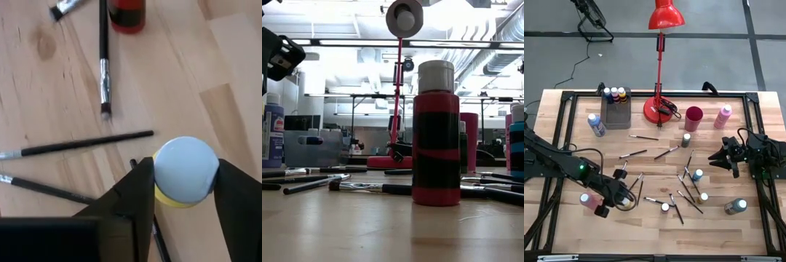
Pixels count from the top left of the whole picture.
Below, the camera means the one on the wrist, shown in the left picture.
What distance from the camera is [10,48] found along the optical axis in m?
0.23

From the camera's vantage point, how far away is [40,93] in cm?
22.0

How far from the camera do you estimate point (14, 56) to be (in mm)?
232

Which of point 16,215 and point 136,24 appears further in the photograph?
point 136,24

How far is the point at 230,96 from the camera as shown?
0.21 metres

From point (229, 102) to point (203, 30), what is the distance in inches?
3.18

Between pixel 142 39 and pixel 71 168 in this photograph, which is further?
pixel 142 39

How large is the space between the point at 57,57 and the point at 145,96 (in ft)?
0.29

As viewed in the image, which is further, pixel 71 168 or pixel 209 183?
pixel 71 168

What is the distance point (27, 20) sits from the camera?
24.2cm

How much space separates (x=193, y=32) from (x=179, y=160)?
0.18m

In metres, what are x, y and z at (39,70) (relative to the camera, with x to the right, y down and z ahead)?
(-0.082, -0.055, 0.226)

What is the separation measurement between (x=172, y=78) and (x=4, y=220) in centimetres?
19.8

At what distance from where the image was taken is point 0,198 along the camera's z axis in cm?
19.7

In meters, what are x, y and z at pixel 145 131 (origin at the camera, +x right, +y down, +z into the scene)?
(0.013, 0.000, 0.203)

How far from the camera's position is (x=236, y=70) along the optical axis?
217 millimetres

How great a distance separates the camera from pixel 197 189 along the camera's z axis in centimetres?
9.2
